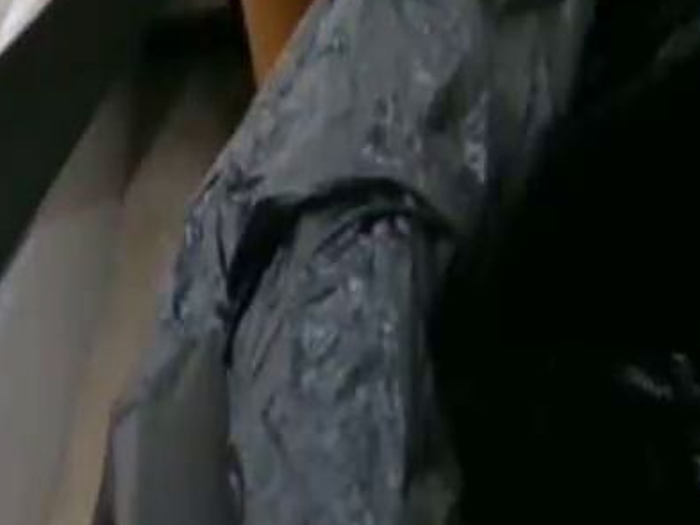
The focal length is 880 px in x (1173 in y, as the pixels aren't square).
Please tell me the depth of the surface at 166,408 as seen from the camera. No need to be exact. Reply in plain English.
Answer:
About 120mm from the camera.
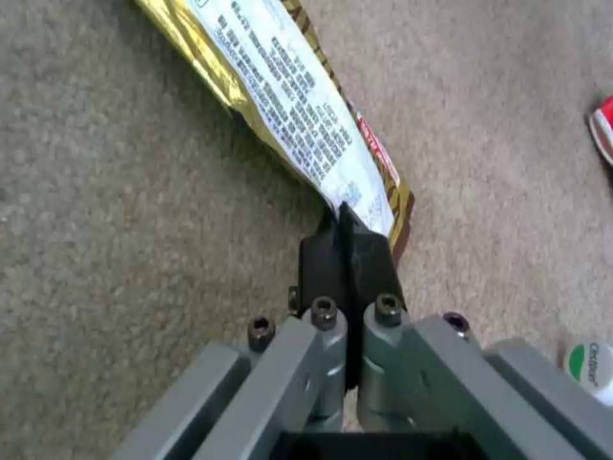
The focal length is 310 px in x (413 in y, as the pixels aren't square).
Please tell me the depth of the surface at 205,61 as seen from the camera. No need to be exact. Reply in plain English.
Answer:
About 103mm from the camera.
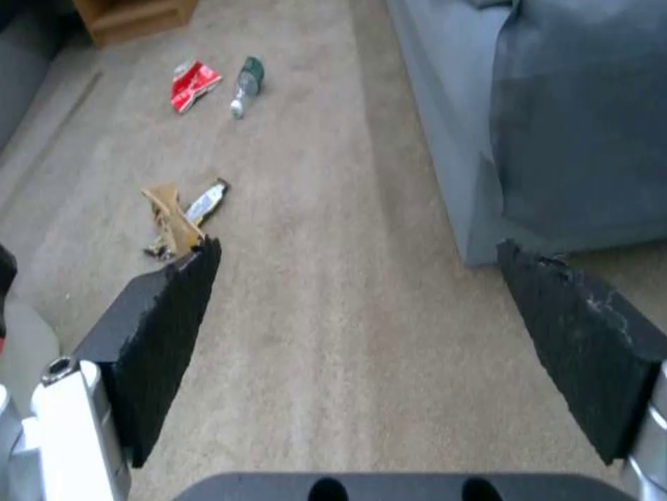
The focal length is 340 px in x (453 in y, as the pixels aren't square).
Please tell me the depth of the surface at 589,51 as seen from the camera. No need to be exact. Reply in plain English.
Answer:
About 294mm from the camera.
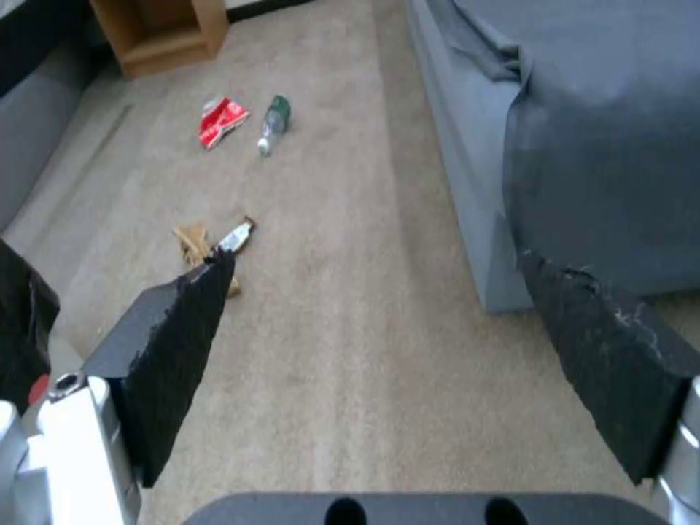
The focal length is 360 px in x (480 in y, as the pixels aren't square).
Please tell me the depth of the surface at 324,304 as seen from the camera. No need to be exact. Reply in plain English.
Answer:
About 664mm from the camera.
